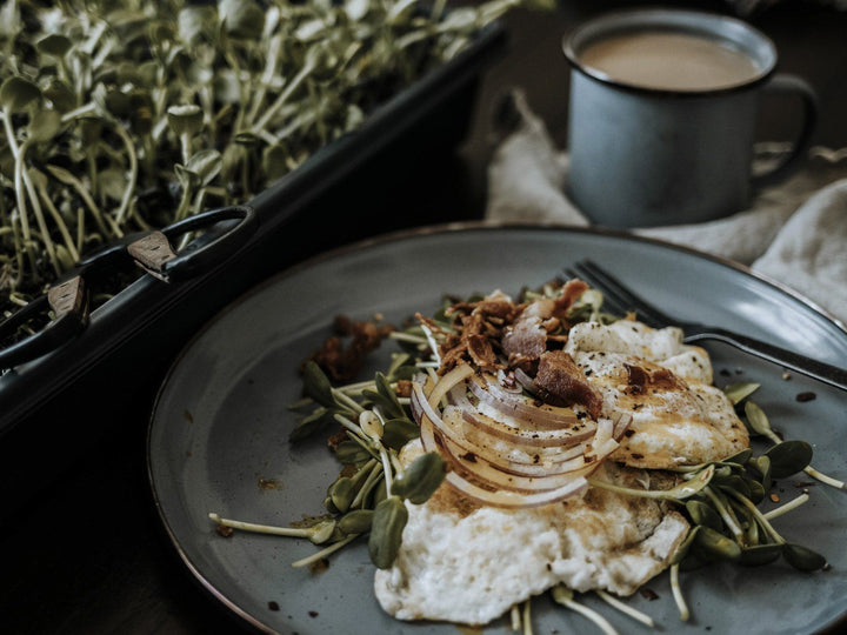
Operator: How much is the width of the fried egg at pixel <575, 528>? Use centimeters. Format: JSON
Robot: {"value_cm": 8.3}
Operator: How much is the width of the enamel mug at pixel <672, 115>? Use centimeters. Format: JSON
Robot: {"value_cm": 9.8}
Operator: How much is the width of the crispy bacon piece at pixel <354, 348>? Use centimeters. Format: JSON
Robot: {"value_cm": 1.8}
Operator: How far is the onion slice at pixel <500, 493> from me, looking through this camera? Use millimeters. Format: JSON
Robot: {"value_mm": 411}
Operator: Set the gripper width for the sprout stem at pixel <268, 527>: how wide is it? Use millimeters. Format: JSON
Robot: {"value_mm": 3}
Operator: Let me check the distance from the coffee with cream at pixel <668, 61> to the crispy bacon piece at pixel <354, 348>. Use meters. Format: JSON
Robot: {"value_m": 0.204}
